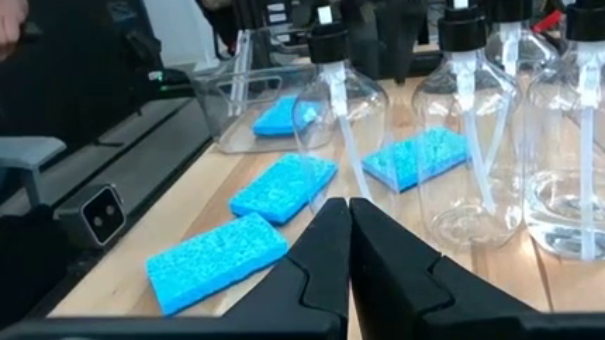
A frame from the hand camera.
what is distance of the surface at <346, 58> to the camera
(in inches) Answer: 11.9 in
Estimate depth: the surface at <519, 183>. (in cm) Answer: 30.9 cm
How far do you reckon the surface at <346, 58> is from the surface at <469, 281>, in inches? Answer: 9.9 in
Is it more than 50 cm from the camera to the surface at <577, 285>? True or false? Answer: False
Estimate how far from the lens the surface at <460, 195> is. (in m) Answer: 0.291 m
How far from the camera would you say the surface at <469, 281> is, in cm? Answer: 6.7 cm
